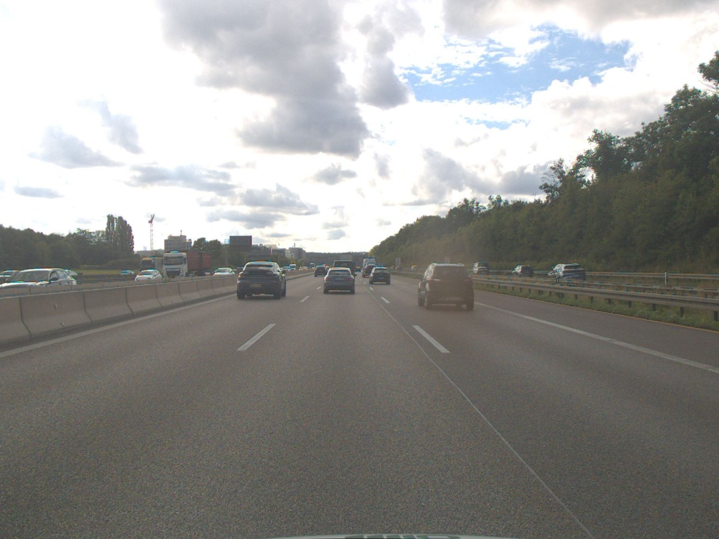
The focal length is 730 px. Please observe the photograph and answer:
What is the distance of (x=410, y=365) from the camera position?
11363 mm

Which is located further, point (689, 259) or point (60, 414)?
point (689, 259)

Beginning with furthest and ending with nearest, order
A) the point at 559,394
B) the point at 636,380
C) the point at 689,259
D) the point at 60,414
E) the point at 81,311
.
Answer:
the point at 689,259 > the point at 81,311 > the point at 636,380 > the point at 559,394 > the point at 60,414

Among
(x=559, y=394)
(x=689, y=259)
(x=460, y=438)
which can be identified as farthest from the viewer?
(x=689, y=259)

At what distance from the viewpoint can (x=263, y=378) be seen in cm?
991

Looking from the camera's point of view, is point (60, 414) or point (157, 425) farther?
point (60, 414)

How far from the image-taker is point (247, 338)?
15.4 meters

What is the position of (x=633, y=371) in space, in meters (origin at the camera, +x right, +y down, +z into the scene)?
(4.07, 1.44, 10.73)

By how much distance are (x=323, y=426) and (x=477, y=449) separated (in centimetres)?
158

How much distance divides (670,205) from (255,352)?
5719 centimetres

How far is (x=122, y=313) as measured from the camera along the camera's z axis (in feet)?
68.3

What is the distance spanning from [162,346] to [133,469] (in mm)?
8492

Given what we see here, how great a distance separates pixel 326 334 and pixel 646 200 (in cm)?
5854

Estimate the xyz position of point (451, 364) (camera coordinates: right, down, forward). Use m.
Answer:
(1.44, 1.42, 11.39)

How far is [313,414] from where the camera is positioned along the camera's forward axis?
7.53 metres

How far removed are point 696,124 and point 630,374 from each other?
64.0 m

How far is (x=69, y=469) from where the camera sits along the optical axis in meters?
5.39

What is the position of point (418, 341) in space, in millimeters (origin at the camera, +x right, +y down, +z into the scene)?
(1207, 1404, 14909)

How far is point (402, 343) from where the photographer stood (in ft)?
47.3

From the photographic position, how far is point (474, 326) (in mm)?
18622

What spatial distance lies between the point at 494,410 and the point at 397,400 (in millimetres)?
1149

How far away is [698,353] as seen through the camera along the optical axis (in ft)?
43.1

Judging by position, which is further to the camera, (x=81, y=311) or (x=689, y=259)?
(x=689, y=259)
